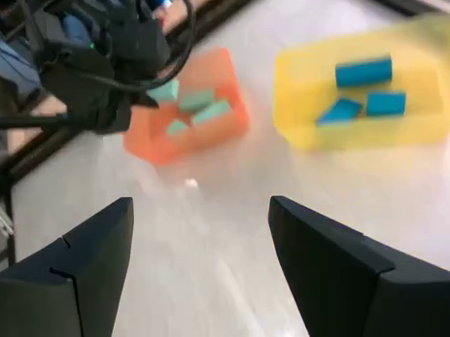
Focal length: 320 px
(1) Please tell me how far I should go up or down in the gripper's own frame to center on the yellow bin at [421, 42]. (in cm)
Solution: up: 5.7
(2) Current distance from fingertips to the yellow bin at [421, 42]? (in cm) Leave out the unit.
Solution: 40.4
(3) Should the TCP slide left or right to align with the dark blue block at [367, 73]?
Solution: right
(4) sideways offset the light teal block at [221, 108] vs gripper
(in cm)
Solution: right: 5.0
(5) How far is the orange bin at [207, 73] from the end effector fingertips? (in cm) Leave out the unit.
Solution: 42.4
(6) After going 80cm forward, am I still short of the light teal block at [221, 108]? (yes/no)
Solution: no
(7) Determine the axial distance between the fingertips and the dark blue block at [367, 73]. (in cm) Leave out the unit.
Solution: 30.3
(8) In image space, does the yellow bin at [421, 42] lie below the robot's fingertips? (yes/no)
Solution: no
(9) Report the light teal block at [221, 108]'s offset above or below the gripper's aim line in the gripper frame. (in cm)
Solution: down: 3.5
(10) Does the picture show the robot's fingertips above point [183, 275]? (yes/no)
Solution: yes
